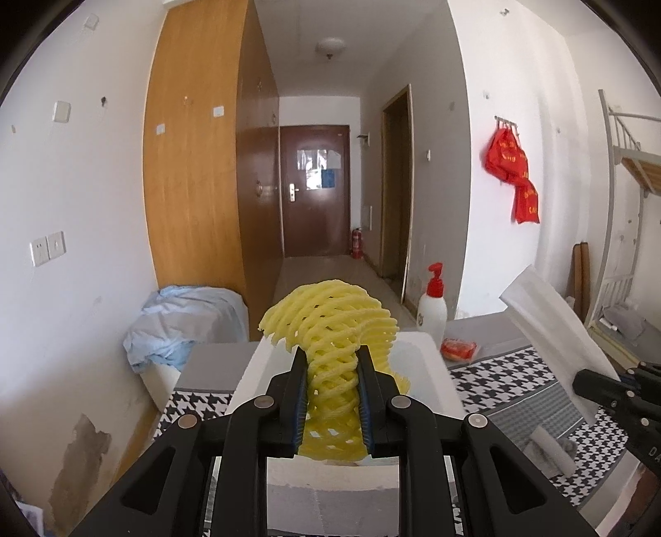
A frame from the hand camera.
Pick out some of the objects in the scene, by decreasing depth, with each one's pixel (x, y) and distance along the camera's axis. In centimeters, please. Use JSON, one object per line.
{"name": "red fire extinguisher", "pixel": [357, 252], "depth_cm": 372.7}
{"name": "brown door", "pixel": [315, 159], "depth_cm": 337.4}
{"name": "brown door", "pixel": [397, 191], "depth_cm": 257.5}
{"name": "red bag", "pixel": [526, 203], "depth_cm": 116.2}
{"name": "wooden wardrobe", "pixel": [211, 157], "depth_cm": 107.9}
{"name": "light blue cloth", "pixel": [173, 319], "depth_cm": 104.8}
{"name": "red bag", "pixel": [505, 160], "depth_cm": 102.2}
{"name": "red plastic packet", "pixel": [460, 350], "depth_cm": 43.9}
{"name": "white pump bottle", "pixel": [431, 317], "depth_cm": 37.0}
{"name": "white plastic basin", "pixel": [306, 496], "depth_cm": 11.5}

